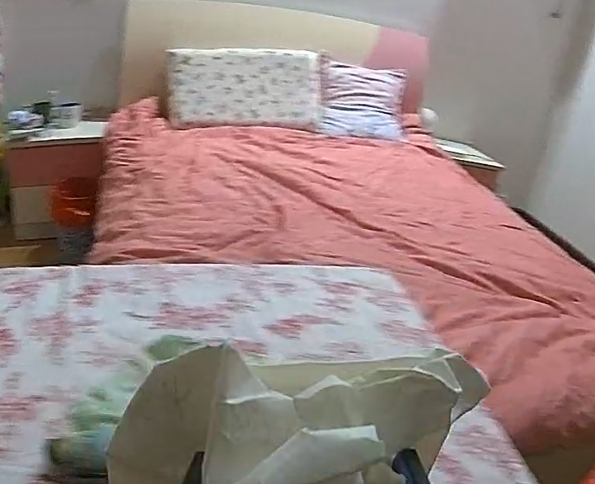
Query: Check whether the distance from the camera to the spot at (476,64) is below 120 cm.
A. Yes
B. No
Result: B. No
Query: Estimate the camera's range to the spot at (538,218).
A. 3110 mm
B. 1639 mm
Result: A. 3110 mm
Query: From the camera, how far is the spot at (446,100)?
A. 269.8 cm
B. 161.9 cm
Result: A. 269.8 cm
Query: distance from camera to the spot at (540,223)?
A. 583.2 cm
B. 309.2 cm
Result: B. 309.2 cm
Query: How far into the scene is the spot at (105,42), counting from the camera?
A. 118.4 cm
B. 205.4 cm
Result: B. 205.4 cm
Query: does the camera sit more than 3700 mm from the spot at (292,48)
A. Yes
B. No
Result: B. No
